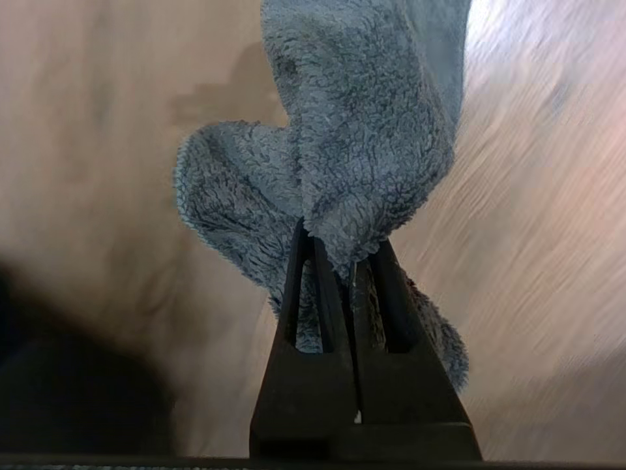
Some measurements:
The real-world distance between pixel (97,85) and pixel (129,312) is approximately 275 millimetres.
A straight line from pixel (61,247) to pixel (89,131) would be 153 millimetres long.
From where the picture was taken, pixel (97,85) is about 370 millimetres away.
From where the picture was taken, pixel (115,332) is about 532 millimetres away.
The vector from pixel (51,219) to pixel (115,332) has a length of 169 millimetres.
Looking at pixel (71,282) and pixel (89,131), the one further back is pixel (71,282).
